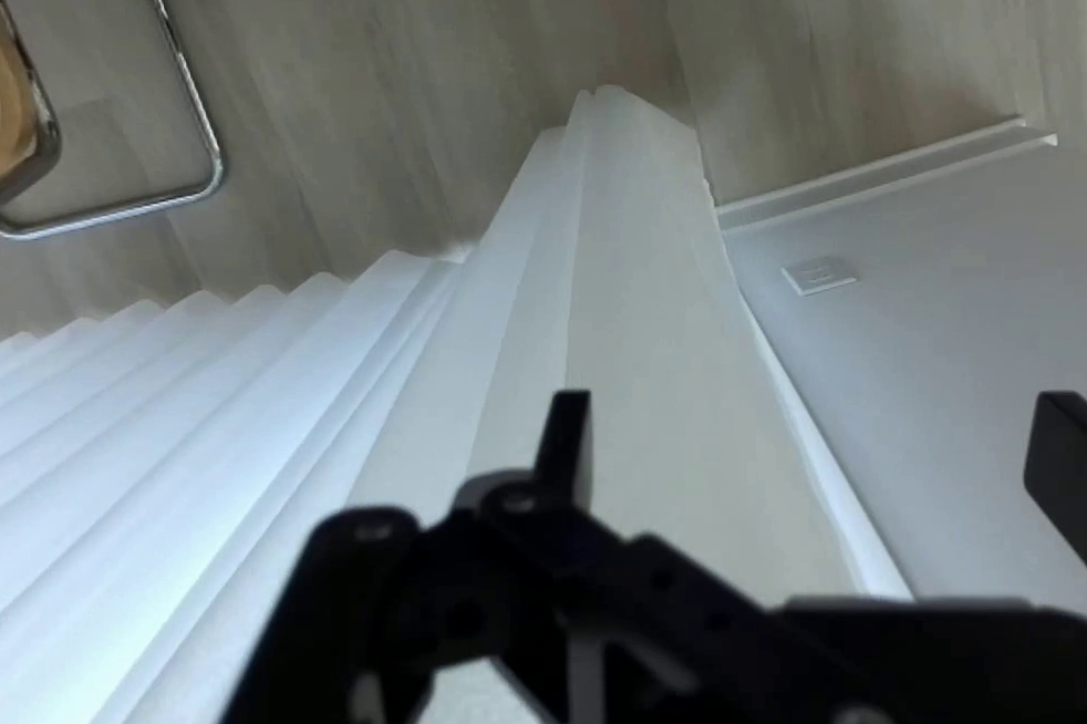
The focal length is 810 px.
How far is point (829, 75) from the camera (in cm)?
144.7
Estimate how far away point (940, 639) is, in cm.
9.1
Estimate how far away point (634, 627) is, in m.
0.085
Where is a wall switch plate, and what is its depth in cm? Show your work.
Location: (819, 275)
Edges: (791, 282), (847, 266)
Size in pixels = sqrt((847 - 791)^2 + (282 - 266)^2) = 58 px
Physical size ≈ 7.6 cm
Distance from the camera = focal length * physical size / size in pixels = 810 * 7.6 / 58 = 106.1 cm
